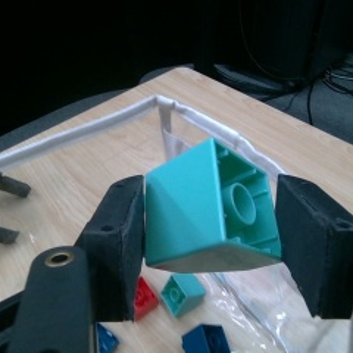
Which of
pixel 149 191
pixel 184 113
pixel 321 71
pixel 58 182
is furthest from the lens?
pixel 321 71

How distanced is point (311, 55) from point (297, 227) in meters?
1.761

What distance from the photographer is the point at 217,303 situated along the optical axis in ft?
1.123

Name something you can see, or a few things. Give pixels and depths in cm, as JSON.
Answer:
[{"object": "teal block", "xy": [212, 206], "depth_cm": 8.1}]

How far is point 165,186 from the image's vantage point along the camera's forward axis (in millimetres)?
94

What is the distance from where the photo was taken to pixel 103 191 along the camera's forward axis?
18.51 inches

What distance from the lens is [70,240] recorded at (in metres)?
0.414

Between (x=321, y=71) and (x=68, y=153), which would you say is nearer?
(x=68, y=153)

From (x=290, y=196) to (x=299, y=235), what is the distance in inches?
0.45

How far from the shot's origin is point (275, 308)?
0.333m

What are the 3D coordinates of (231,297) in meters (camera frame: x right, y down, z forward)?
(0.060, 0.132, 0.345)

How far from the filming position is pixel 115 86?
5.361 feet

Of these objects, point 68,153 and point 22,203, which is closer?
point 22,203

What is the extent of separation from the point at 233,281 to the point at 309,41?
154.3 cm

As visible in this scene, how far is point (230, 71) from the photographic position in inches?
73.24

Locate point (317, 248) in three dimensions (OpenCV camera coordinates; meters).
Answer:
(0.033, 0.017, 0.074)

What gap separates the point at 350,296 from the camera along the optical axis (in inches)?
2.81

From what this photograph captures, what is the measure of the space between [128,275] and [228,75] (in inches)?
74.51
